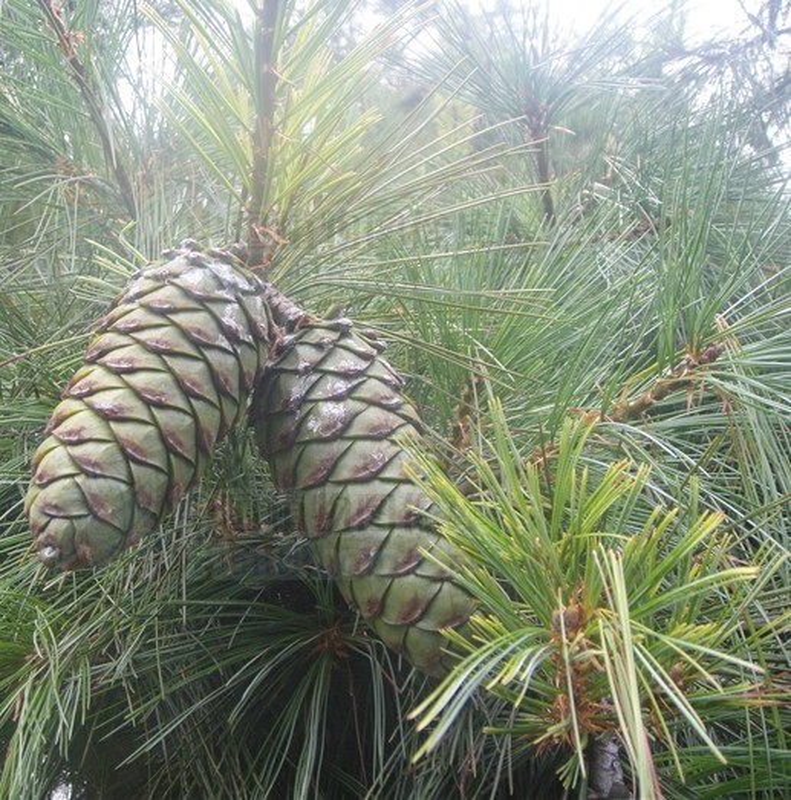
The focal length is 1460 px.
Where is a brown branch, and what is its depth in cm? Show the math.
Location: (666, 384)
Edges: (612, 421), (722, 344)
Span in the image = √((722 − 612)² + (421 − 344)²) = 134 px
Actual span ≈ 6.0 cm
Distance = focal length × actual span / span in the image = 1460 × 6.0 / 134 = 65.4 cm
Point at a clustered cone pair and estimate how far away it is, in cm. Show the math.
Location: (299, 430)
Edges: (84, 357), (470, 601)
Span in the image = √((470 − 84)² + (601 − 357)²) = 457 px
Actual span ≈ 17.6 cm
Distance = focal length × actual span / span in the image = 1460 × 17.6 / 457 = 56.2 cm
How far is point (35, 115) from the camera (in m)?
0.84
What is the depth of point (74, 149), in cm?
83.6
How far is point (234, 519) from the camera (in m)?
0.69
